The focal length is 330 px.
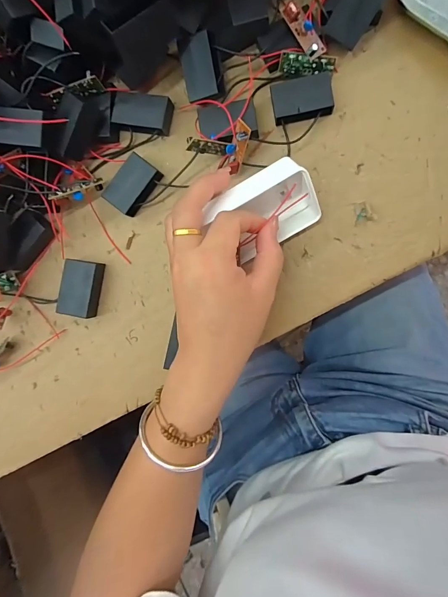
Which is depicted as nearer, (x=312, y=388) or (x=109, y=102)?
(x=109, y=102)

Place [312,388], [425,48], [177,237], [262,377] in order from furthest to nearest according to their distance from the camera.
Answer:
1. [262,377]
2. [312,388]
3. [425,48]
4. [177,237]

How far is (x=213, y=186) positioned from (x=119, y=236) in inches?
4.57

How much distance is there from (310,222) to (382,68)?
0.143 meters

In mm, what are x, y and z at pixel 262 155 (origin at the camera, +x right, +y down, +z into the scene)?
(34, -124, 270)

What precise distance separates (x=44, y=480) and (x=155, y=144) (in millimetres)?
1041

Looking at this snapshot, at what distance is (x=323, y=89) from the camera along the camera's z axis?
23.9 cm

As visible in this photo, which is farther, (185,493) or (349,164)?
(185,493)

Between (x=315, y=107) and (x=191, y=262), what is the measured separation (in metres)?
0.164

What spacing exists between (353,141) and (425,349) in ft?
0.892

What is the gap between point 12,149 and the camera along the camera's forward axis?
10.54 inches

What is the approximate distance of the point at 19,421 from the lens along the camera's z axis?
0.329m

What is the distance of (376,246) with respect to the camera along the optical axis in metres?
0.259

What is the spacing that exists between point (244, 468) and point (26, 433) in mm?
223

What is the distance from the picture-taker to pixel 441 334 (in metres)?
0.408

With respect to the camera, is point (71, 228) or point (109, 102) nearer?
point (109, 102)

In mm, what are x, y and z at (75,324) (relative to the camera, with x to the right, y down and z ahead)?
(-134, 21, 311)

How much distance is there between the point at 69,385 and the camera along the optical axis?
0.316 metres

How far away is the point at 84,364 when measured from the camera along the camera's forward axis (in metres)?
0.310

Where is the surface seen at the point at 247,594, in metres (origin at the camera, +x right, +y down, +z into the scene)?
(0.015, 0.170, 0.219)

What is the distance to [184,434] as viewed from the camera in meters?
0.235

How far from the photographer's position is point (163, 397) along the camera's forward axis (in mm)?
253

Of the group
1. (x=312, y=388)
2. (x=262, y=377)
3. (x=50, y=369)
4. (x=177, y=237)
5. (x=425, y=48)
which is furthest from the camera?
(x=262, y=377)
